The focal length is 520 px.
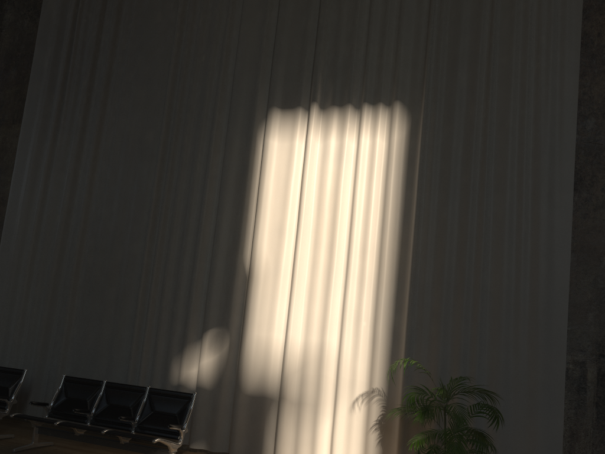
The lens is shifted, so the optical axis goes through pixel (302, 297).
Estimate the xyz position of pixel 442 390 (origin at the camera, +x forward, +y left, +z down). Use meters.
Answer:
(4.45, -1.20, 0.80)

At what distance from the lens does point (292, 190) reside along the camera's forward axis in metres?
6.43

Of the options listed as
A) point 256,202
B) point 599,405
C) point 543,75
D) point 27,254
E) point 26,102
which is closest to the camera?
point 599,405

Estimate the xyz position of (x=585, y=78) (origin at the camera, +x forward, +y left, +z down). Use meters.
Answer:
(5.69, -3.11, -2.40)

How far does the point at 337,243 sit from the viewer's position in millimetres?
6148

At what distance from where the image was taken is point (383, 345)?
5.83 meters

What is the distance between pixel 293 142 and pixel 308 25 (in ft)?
5.13

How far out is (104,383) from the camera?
6052 mm

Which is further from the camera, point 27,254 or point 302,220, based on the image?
point 27,254

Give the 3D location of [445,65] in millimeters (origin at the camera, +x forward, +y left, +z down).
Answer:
(6057, -1671, -2704)

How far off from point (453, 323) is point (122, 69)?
589 cm

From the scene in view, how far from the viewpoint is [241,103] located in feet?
22.4

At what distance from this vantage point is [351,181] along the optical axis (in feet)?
20.6

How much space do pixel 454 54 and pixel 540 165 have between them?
1.68m

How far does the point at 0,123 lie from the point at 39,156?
4.05ft

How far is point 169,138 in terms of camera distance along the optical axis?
7.16 m

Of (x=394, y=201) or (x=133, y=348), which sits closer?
(x=394, y=201)

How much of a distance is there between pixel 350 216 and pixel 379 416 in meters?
2.34

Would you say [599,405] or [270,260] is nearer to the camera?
[599,405]

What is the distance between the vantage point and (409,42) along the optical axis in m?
6.22

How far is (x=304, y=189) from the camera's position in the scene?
6307 millimetres

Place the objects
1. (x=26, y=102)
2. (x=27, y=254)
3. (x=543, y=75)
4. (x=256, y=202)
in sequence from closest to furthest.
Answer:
(x=543, y=75)
(x=256, y=202)
(x=27, y=254)
(x=26, y=102)

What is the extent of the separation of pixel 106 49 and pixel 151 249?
128 inches
